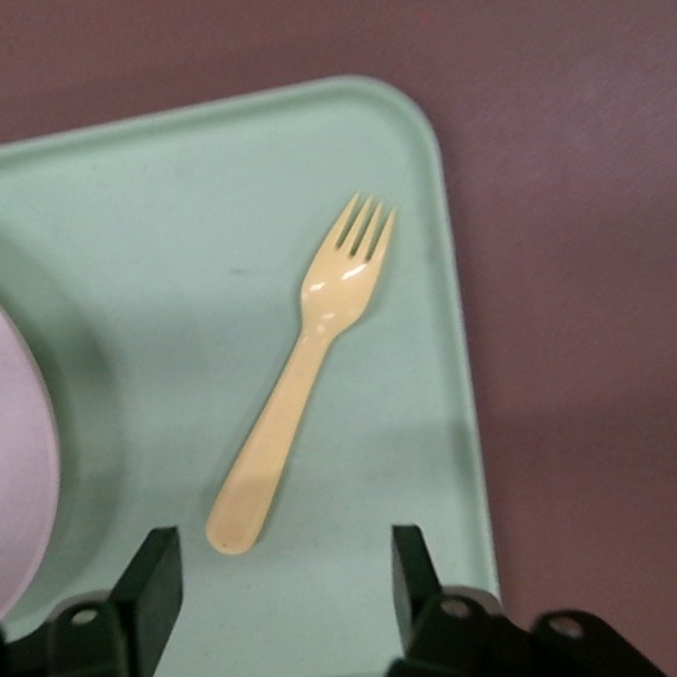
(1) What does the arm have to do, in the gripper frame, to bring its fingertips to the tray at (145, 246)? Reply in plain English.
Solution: In the gripper frame, the offset from the fingertips to the tray at (145, 246) is 5.9 cm to the left, 8.7 cm up and 8.0 cm forward.
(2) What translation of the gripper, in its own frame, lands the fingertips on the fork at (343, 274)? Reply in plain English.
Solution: Move the gripper 1.8 cm to the right, 7.6 cm up and 7.1 cm forward.
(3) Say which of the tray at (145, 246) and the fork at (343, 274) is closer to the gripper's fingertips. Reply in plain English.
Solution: The nearer one: the fork.
